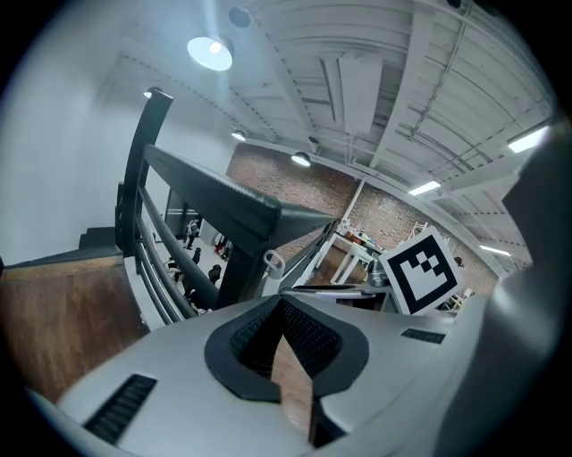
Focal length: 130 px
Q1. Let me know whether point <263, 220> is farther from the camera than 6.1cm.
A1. yes

